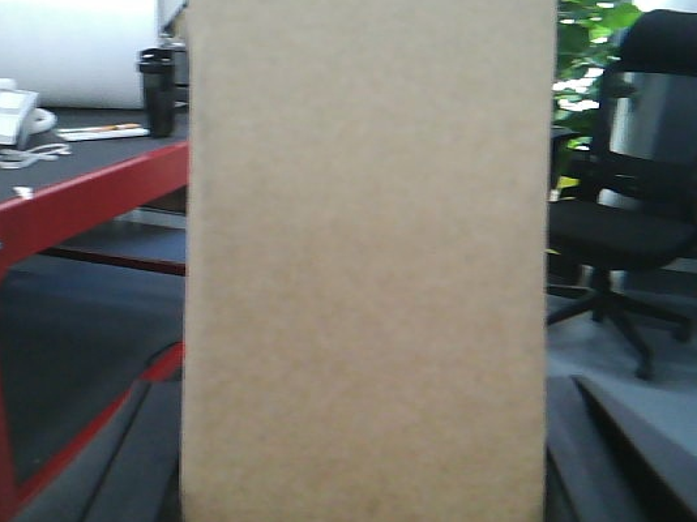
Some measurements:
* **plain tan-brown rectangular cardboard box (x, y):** x=364, y=268
